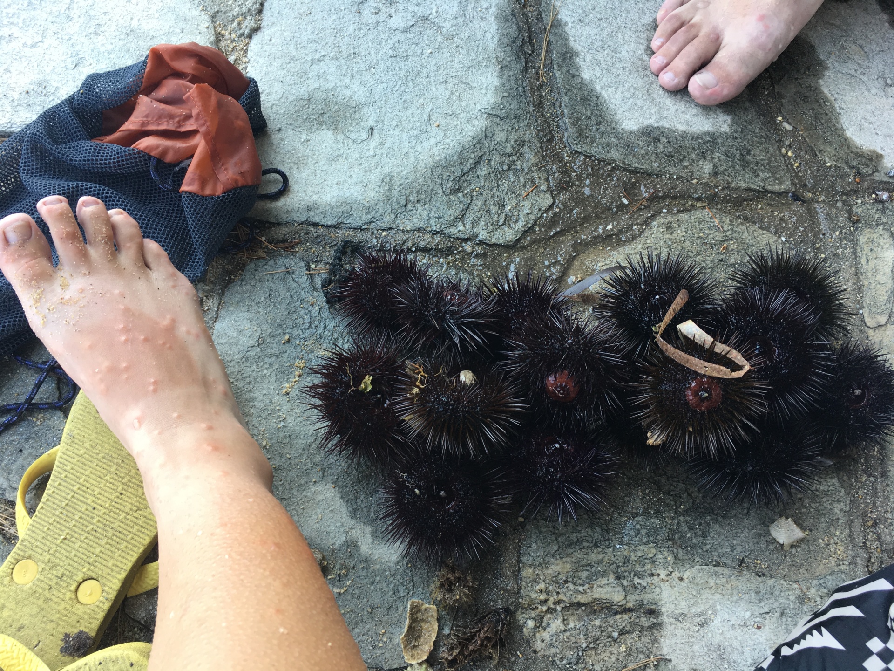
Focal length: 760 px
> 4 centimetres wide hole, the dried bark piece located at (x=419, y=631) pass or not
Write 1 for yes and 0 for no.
1
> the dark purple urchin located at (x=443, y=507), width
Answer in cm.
7.7 centimetres
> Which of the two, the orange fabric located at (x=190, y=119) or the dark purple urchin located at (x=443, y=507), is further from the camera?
The orange fabric
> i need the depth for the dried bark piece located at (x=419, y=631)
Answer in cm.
50.7 centimetres
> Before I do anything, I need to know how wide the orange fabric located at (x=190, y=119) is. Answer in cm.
12.3 centimetres
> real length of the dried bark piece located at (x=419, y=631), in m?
0.042 metres
